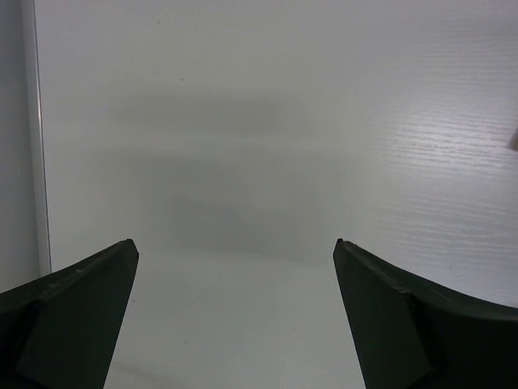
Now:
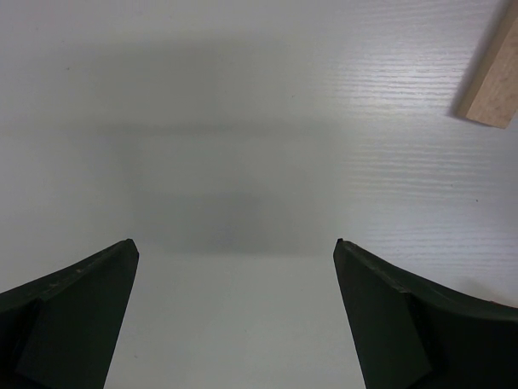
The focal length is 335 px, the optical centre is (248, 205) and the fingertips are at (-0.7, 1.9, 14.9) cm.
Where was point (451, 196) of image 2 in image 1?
[504, 221]
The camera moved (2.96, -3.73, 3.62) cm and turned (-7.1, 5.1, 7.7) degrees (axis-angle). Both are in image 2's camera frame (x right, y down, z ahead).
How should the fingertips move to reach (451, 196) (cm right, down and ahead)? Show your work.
Match in image 1: (504, 221)
Lens distortion: small
Corrected for the turn = (504, 221) rotated by (7.1, -5.1, -7.7) degrees = (459, 149)
Parallax in y = 149 − 196 = -47 px
Pixels from centre = 149 − 205 = -56 px
Depth = (focal length × move down − pixels from centre × move ahead) ÷ parallax = (335 × (-3.73) − (-56) × 3.62) ÷ (-47) = (-1249.55 − (-202.72)) ÷ (-47) = -1046.83 ÷ (-47) = 22.3 cm
Right of the camera = (x − centre x) × depth ÷ focal length = (451 − 248) × 22.3 ÷ 335 = 13.5 cm
Down from the camera = (y − centre y) × depth ÷ focal length = (196 − 205) × 22.3 ÷ 335 = -0.6 cm
From the fingertips = (right, down, depth) − fingertips = (13.5, -0.6, 22.3) − (-0.7, 1.9, 14.9) = (14.2, -2.5, 7.4) cm
Between the fingers? no
